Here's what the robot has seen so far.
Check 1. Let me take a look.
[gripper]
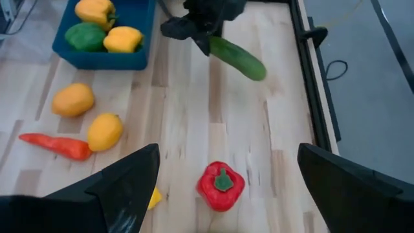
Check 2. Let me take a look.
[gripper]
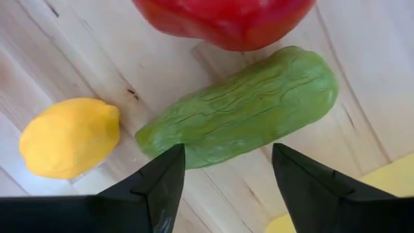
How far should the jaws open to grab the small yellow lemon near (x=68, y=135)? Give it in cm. About 4.6 cm across.
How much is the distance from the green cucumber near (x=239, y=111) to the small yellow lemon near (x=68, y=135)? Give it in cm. About 10.1 cm.
